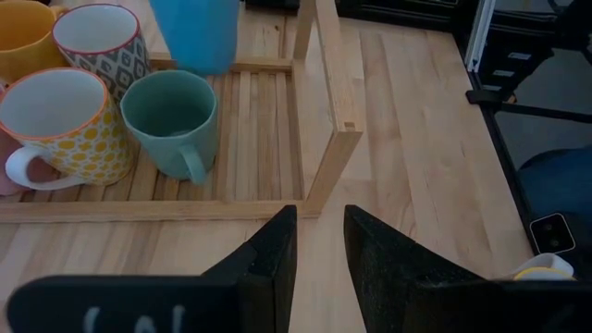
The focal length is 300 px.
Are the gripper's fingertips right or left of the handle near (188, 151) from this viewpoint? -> right
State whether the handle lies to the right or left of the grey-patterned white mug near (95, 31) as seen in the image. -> right
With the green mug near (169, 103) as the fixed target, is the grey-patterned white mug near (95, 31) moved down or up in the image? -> down
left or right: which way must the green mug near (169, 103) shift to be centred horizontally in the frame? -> right
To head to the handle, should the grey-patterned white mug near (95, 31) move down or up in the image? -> down
